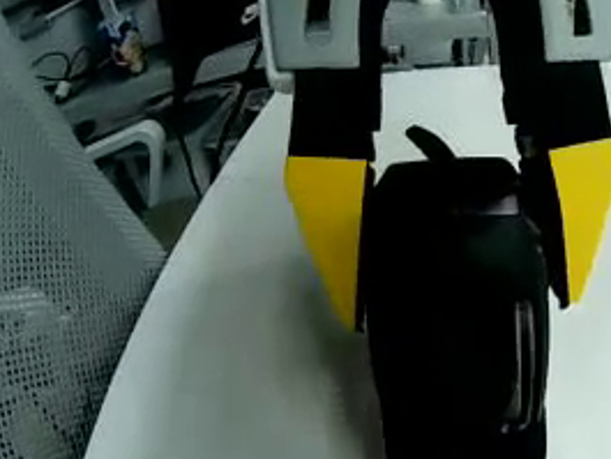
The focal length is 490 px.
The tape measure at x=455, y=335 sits 10 cm from the camera.
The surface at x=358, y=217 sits 12 cm from the camera.
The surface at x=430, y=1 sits 100 cm from the camera.
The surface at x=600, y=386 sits 14 cm from the camera.
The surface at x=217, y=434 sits 17 cm from the camera.
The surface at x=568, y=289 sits 12 cm from the camera.
